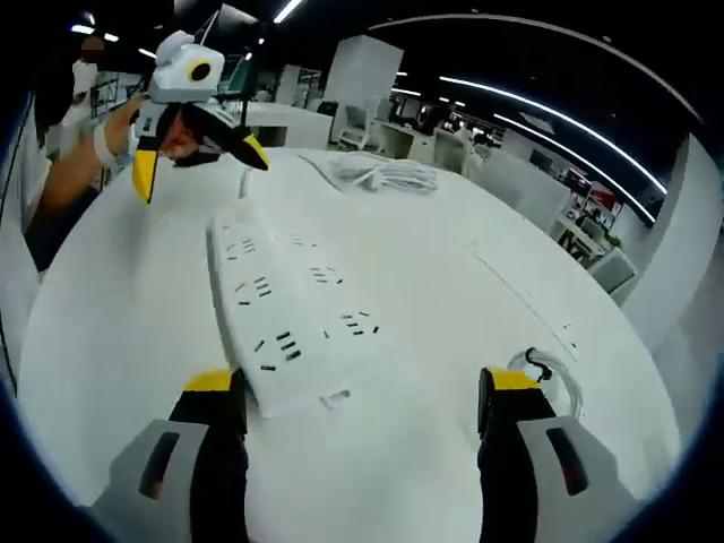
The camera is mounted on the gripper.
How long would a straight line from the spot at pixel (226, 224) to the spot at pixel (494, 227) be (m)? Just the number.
0.51
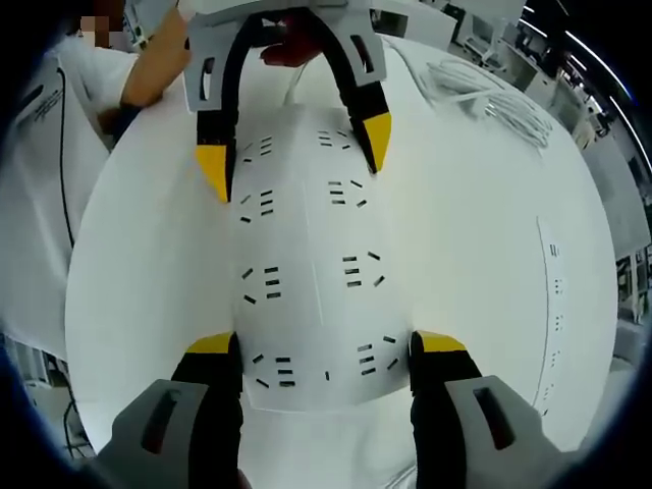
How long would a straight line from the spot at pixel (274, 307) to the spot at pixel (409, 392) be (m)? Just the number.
0.11
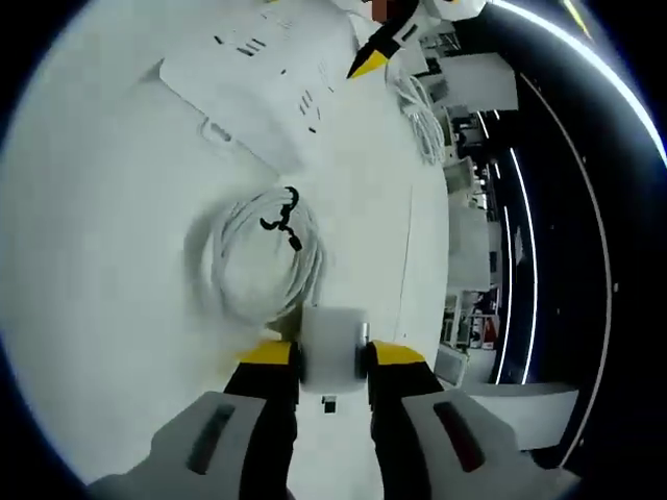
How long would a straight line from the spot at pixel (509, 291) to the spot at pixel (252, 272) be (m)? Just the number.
5.28
